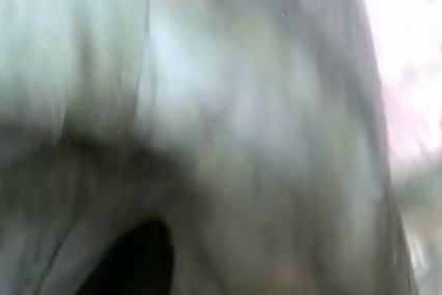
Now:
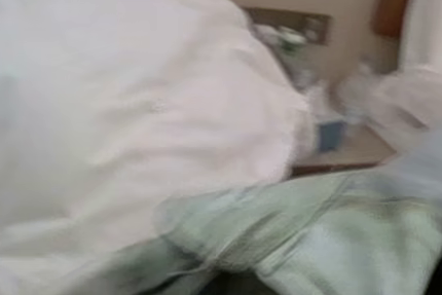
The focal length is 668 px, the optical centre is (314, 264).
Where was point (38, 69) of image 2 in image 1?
out of view
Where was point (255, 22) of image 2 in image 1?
out of view
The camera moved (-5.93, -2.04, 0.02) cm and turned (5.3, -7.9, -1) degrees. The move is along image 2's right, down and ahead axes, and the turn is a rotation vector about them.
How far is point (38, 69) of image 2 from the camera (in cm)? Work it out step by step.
Match in image 1: out of view, so can't triangulate
Estimated depth ≈ 85.9 cm
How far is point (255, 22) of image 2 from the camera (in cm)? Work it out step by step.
Match in image 1: out of view, so can't triangulate
Estimated depth ≈ 193.4 cm
